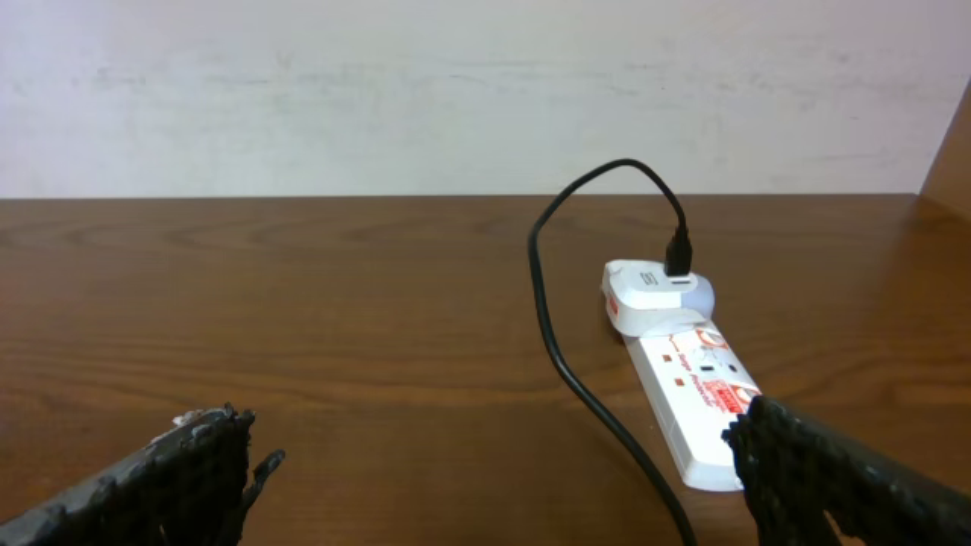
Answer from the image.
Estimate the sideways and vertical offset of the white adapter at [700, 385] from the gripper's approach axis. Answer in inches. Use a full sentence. Aligning the claw with the white adapter at [700, 385] in the end effector's frame takes 5.3 inches to the right and 4.7 inches down.
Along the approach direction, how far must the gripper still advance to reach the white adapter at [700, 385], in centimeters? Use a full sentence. Depth-wise, along the approach, the white adapter at [700, 385] lies in front of the fingers by 17.5 centimeters.
